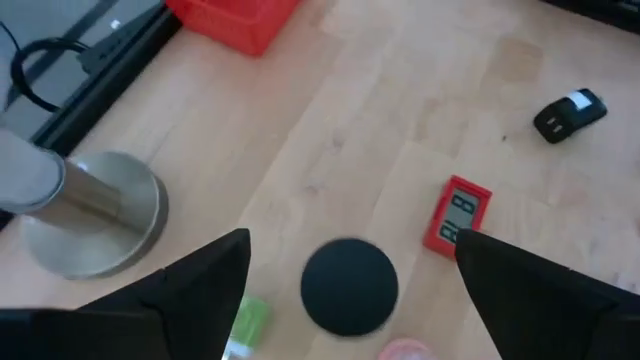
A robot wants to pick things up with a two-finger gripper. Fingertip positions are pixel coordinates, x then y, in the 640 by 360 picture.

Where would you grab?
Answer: [[545, 97], [582, 144]]

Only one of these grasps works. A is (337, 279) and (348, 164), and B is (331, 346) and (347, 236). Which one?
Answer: B

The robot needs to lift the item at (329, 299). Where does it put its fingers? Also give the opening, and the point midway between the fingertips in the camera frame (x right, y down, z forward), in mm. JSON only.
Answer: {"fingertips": [[320, 232], [369, 352]], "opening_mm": 68, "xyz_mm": [11, 58, 179]}

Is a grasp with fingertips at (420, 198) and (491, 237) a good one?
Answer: Yes

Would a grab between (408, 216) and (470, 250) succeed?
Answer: Yes

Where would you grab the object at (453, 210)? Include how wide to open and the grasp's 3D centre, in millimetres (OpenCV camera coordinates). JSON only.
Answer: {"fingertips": [[422, 203], [487, 236]], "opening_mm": 56, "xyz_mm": [106, 29, 259]}

